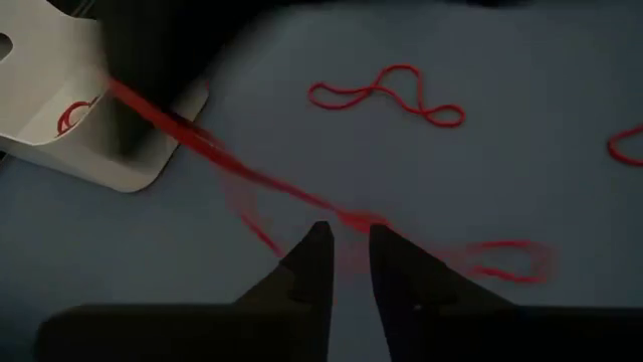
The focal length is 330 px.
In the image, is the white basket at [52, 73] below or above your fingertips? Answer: above
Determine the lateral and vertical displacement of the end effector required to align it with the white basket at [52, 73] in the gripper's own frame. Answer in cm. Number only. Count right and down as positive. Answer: -29.0, -4.9
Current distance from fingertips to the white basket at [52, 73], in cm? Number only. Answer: 38.8
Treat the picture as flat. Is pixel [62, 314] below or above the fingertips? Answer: below
